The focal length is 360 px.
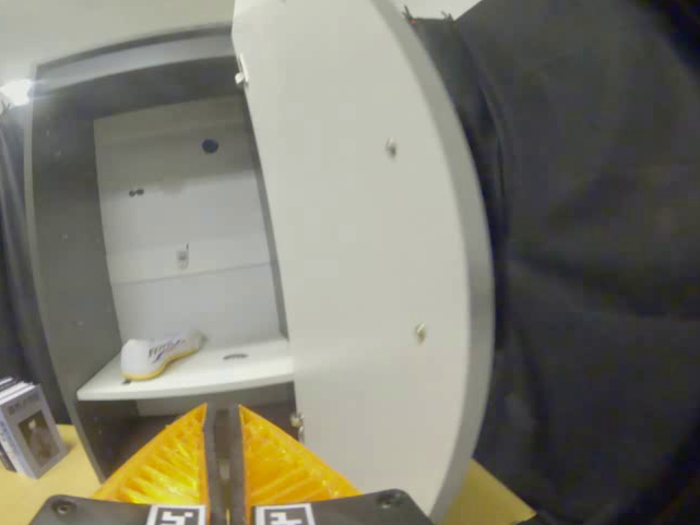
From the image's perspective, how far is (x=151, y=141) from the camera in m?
0.479

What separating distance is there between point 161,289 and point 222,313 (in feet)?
0.348

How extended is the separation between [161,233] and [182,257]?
56 millimetres

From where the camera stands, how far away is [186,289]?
0.505 meters

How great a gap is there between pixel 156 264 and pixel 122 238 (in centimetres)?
7.4

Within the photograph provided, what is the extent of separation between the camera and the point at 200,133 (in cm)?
50.6

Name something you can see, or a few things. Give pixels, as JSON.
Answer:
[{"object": "yellow sole", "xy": [159, 355]}, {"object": "shoe cabinet", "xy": [62, 217]}, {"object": "white shelf", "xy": [217, 372]}]

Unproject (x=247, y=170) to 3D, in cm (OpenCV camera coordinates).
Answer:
(-15.6, -16.9, 53.5)

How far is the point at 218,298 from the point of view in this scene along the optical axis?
52.3 cm

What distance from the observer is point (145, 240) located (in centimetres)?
48.2

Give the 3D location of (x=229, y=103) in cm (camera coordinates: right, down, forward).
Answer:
(-18.1, -31.1, 52.3)

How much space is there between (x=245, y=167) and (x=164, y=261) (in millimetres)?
215

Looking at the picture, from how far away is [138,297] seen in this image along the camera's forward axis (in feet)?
1.567

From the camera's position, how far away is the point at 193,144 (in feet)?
1.651

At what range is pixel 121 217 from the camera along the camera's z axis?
0.467 metres
